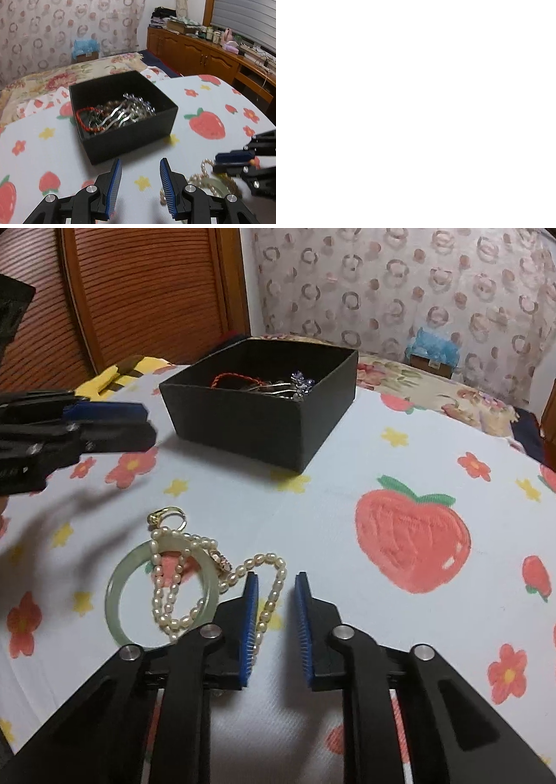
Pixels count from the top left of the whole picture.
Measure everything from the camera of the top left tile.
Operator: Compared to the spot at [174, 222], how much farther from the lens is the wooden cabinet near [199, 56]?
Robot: roughly 124.3 centimetres
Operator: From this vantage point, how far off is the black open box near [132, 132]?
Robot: roughly 16.5 centimetres
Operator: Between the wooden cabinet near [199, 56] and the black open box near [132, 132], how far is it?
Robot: roughly 151.4 centimetres
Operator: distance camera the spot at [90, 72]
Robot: roughly 105.4 centimetres
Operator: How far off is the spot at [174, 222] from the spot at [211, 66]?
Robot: roughly 146.5 centimetres
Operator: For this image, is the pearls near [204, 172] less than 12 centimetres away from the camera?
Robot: nope
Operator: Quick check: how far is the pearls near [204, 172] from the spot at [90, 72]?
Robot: roughly 108.4 centimetres
